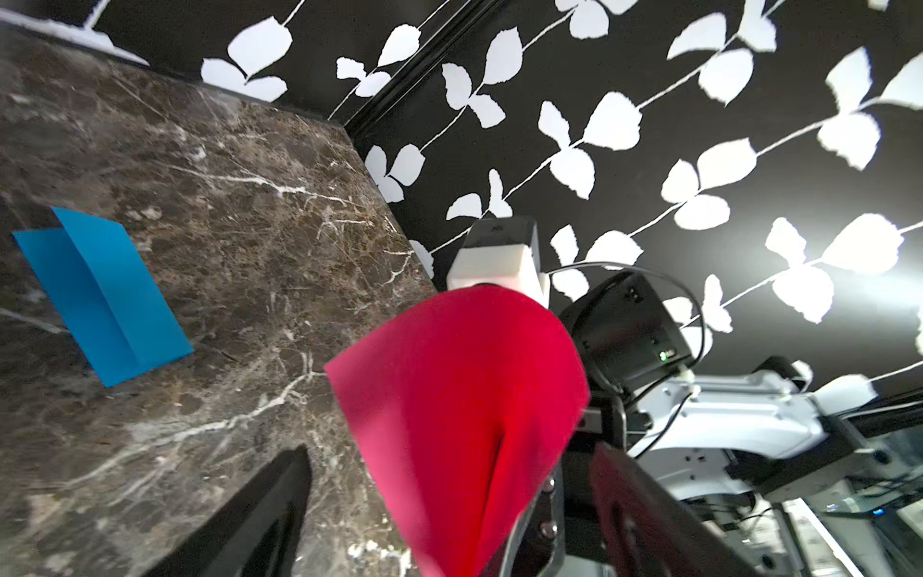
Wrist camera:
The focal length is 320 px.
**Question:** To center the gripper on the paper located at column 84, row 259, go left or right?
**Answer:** left

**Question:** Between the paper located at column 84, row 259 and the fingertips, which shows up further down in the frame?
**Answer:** the fingertips

